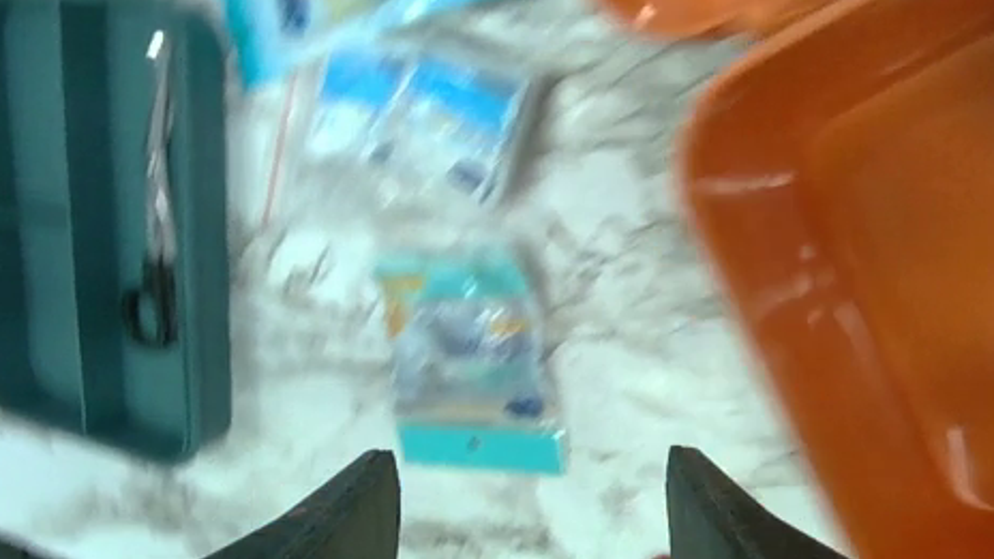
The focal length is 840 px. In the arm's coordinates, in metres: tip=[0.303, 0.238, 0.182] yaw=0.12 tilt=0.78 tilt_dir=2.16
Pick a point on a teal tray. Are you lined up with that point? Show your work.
Teal tray: at (48, 69)
Spot straight below the gripper: (741, 326)
Offset right in the picture ~ -0.341 m
Offset up in the picture ~ 0.110 m
Picture right, in the arm's axes = (cos(yaw), sin(yaw)) = (cos(0.12), sin(0.12)) = (0.993, 0.120)
Picture up, in the arm's axes = (-sin(yaw), cos(yaw)) = (-0.120, 0.993)
Move = offset right * picture right + offset up * picture up = -0.341 * (0.993, 0.120) + 0.110 * (-0.120, 0.993) = (-0.352, 0.068) m
Target = tip + move = (0.303, 0.238) + (-0.352, 0.068) = (-0.049, 0.306) m
Distance to move = sqrt((-0.352)**2 + 0.068**2) = 0.359 m
Lined up (within 0.02 m)? 0.359 >= 0.02, so no
